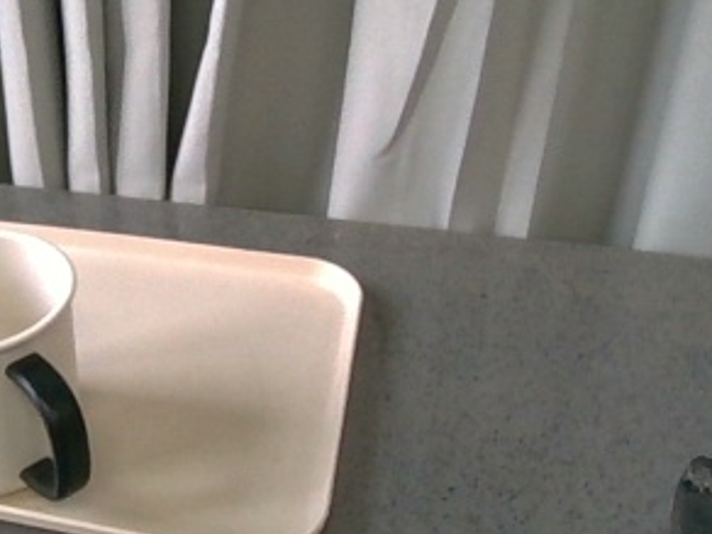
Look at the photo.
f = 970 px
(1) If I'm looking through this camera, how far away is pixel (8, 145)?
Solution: 26.0in.
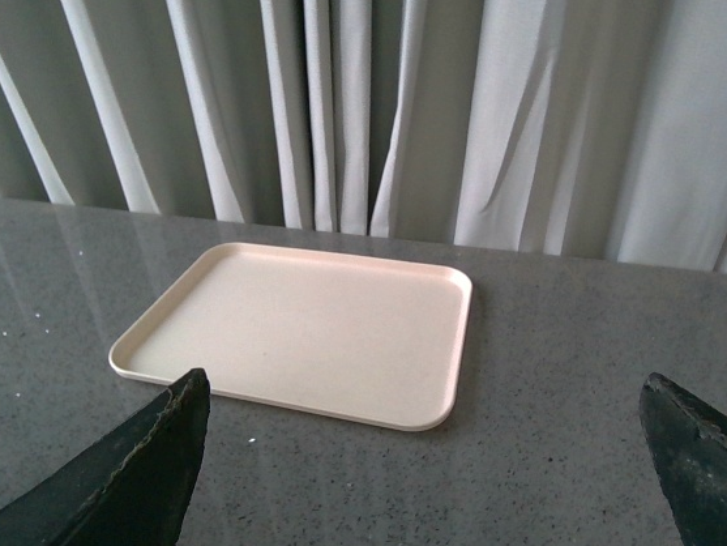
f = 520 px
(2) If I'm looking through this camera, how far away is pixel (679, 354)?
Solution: 18.2in.
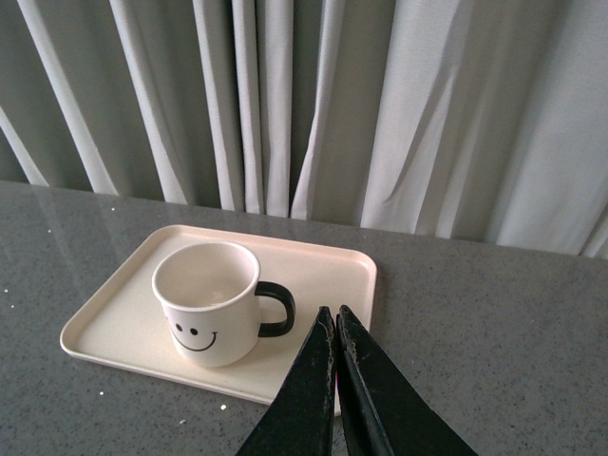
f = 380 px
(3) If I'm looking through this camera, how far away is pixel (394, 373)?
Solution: 2.9in.
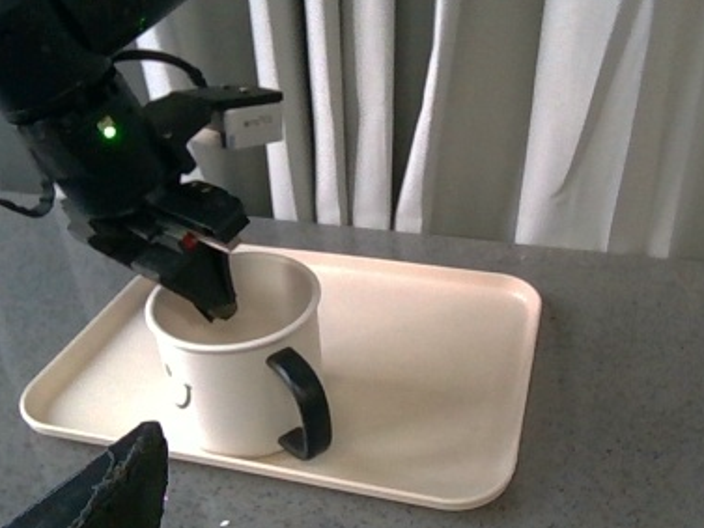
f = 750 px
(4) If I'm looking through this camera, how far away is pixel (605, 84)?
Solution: 20.5in.
